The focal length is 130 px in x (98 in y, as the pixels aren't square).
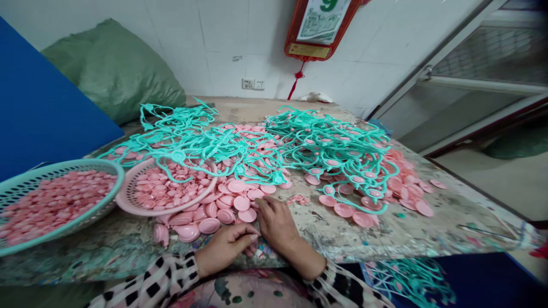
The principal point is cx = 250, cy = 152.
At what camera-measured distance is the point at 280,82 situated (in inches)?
39.56

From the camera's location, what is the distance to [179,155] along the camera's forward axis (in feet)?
1.037

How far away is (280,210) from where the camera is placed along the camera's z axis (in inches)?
12.02

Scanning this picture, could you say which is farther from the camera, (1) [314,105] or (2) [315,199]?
(1) [314,105]

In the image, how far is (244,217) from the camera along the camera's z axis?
1.050 feet

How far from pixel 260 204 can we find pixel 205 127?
1.799ft

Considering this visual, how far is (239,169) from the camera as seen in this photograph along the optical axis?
0.418 meters

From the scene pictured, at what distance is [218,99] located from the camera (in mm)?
1049

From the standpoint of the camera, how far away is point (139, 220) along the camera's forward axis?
33.0cm

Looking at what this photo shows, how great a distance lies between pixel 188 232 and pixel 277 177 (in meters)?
0.279

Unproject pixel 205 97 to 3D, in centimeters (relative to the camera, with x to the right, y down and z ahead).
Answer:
(-36.4, -58.8, 108.2)

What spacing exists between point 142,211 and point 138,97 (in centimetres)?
60.6

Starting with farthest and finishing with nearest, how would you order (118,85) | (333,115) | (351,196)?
(333,115) > (118,85) > (351,196)

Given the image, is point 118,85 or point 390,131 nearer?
point 118,85

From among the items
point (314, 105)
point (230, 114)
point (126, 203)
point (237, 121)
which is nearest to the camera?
point (126, 203)

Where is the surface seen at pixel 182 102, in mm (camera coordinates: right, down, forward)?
(-392, -382, 764)

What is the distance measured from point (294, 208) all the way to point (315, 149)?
251 mm

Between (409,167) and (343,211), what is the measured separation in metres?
0.428

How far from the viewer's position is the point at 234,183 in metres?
0.357

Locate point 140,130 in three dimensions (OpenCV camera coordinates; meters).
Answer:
(-0.507, -0.138, 0.617)

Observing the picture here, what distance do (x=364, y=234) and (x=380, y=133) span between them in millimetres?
401

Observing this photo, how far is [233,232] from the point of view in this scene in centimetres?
26.2

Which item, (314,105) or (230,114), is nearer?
(230,114)
